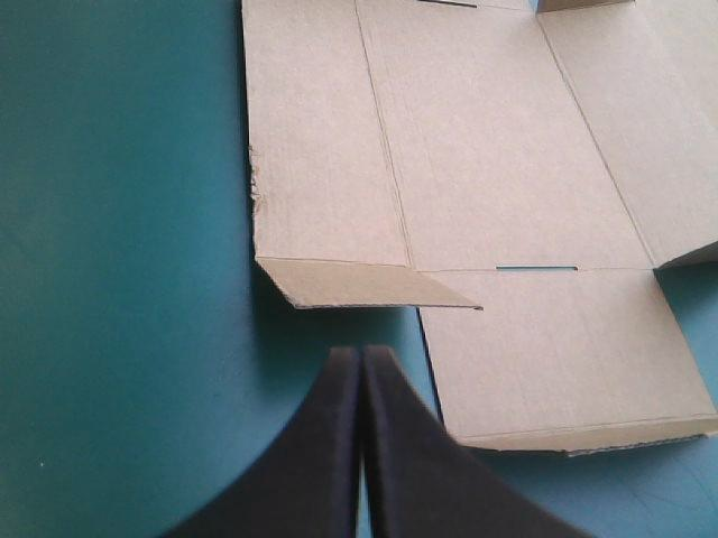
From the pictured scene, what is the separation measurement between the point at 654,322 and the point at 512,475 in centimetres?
14.9

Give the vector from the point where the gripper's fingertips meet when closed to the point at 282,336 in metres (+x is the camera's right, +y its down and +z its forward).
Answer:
(-0.041, 0.021, 0.185)

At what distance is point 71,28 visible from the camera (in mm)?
389

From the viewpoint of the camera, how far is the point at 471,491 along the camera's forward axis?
0.067 m

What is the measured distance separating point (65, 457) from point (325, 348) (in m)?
0.132

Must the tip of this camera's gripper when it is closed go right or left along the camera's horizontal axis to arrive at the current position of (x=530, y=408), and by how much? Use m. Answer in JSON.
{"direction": "right", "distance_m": 0.097}

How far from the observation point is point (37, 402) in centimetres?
26.4

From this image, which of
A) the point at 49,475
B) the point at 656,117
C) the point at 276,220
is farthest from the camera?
the point at 656,117

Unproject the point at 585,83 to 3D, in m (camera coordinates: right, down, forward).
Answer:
(0.195, -0.135, 0.475)

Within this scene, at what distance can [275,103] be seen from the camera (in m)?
0.393

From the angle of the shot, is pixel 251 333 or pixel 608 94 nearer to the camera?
pixel 251 333

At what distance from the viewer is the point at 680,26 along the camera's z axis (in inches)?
21.71

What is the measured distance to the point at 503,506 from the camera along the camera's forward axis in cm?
6.3

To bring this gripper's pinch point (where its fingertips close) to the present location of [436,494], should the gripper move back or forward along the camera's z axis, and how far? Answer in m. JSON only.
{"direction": "back", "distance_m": 0.054}

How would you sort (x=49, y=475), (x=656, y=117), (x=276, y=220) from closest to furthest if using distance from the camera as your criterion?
(x=49, y=475) → (x=276, y=220) → (x=656, y=117)

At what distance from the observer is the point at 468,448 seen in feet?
0.956

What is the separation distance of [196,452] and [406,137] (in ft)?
0.820

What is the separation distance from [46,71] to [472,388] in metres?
0.334

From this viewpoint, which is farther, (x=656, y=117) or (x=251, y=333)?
(x=656, y=117)

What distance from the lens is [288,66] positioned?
0.414 m

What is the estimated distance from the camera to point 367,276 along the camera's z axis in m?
0.302

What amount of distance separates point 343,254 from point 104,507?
177 mm

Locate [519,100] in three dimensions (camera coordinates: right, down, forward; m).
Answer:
(0.133, -0.114, 0.448)

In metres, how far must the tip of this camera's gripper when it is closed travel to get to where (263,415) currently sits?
0.178

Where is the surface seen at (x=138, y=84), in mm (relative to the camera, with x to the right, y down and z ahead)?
(-145, -106, 376)

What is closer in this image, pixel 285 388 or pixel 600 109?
pixel 285 388

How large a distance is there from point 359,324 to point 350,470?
0.239 meters
